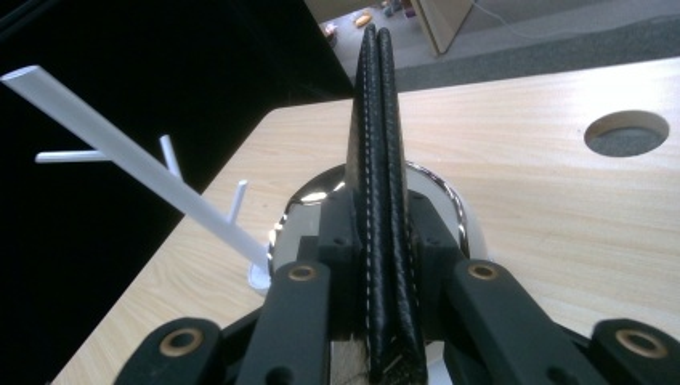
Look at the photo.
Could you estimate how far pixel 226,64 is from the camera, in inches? The camera is 37.1 inches from pixel 226,64.
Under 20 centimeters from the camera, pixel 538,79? No.
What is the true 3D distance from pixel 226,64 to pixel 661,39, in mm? About 1419 millimeters apart.
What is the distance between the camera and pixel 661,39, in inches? The depth is 46.1 inches.
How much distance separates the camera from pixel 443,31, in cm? Roughly 180.5 centimeters from the viewpoint.
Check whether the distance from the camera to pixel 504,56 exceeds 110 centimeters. Yes.
